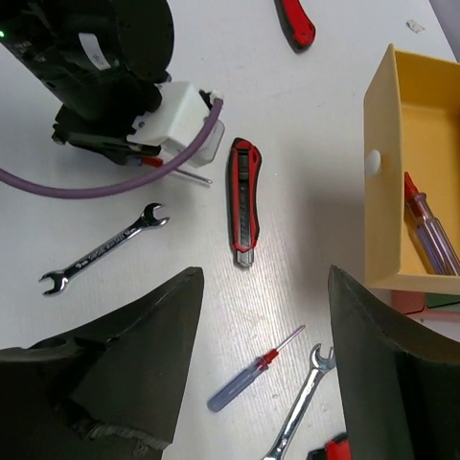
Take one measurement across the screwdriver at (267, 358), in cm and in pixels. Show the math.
Real size ≈ 12.9 cm
Endpoints: (209, 409), (305, 326)
Apparent size = √((305 - 209)² + (409 - 326)²) = 127 px
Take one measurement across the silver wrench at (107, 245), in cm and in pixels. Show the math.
Real size ≈ 12.0 cm
Endpoints: (54, 281), (153, 216)
Apparent size = √((153 - 54)² + (281 - 216)²) = 118 px
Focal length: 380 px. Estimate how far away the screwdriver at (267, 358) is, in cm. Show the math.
Distance = focal length · real size / apparent size = 380 · 12.9 / 127 = 38.6 cm
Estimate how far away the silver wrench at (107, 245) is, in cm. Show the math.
Distance = focal length · real size / apparent size = 380 · 12.0 / 118 = 38.6 cm
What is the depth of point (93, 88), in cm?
28.3
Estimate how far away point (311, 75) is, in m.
0.53
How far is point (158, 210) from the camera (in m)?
0.43
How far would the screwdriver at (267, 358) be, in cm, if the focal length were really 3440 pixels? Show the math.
Distance = focal length · real size / apparent size = 3440 · 12.9 / 127 = 349.4 cm
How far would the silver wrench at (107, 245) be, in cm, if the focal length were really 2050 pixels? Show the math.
Distance = focal length · real size / apparent size = 2050 · 12.0 / 118 = 208.5 cm
